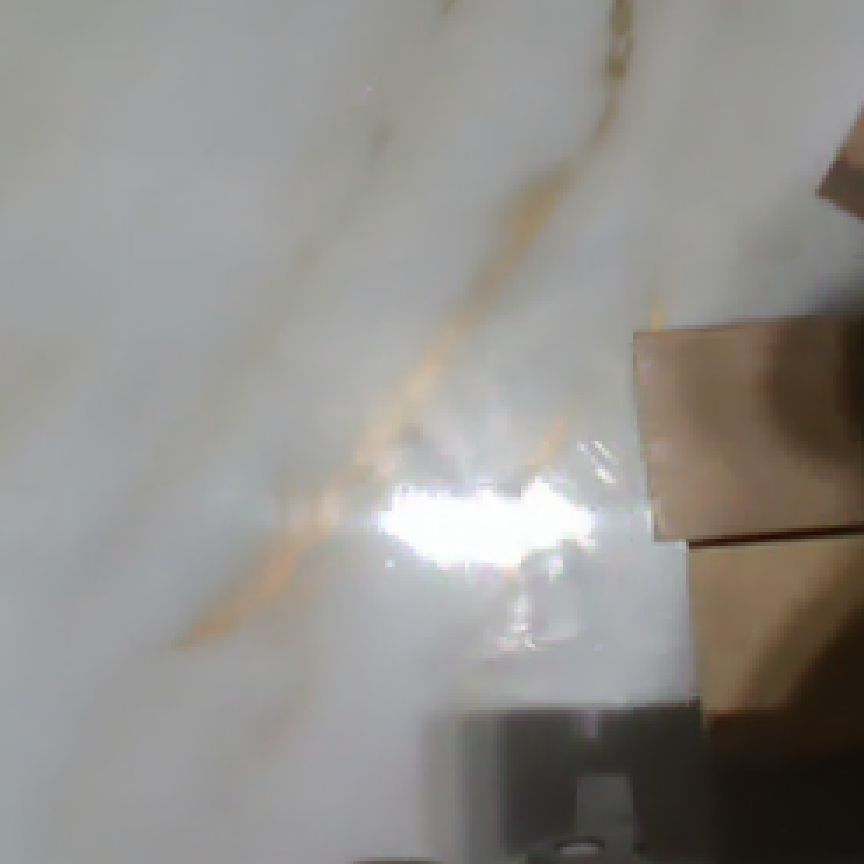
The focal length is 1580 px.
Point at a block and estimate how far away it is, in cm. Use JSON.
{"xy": [750, 411], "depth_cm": 21.9}
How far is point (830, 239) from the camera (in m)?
0.246
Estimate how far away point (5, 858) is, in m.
0.254
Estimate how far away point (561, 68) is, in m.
0.249
